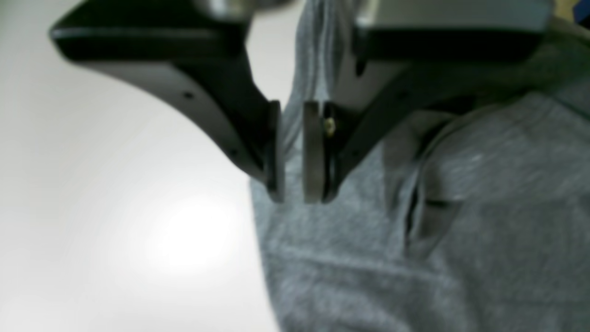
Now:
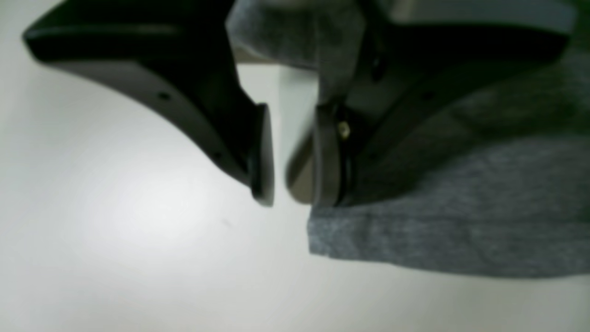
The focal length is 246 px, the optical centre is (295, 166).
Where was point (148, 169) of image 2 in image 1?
[248, 262]
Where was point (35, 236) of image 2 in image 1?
[173, 318]
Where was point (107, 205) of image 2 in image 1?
[225, 289]
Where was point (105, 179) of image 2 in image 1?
[220, 272]
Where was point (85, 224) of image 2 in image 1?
[211, 304]
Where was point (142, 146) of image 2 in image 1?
[242, 246]
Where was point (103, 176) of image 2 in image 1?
[219, 270]
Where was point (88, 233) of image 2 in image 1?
[215, 310]
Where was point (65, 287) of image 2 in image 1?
out of view
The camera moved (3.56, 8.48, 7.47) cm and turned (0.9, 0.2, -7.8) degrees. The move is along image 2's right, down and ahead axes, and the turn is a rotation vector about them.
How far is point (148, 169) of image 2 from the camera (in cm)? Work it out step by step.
In image 1: (248, 262)
Lens distortion: small
With the camera's turn undone = (248, 262) rotated by (-0.9, -0.2, 7.8) degrees = (234, 259)
Parallax in y = 259 - 169 = 90 px
Pixels from centre = 259 - 166 = 93 px
Depth = (focal length × move down - pixels from centre × move ahead) / parallax = (246 × 8.48 - 93 × 7.47) / 90 = (2086.08 - 694.71) / 90 = 1391.37 / 90 = 15.5 cm
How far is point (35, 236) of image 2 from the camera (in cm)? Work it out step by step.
In image 1: (173, 318)
Lens distortion: small
With the camera's turn undone = (173, 318) rotated by (-0.9, -0.2, 7.8) degrees = (151, 305)
Parallax in x = 151 - 35 = 116 px
Pixels from centre = 151 - 295 = -144 px
Depth = (focal length × move right - pixels from centre × move ahead) / parallax = (246 × 3.56 - (-144) × 7.47) / 116 = (875.76 - (-1075.68)) / 116 = 1951.44 / 116 = 16.8 cm
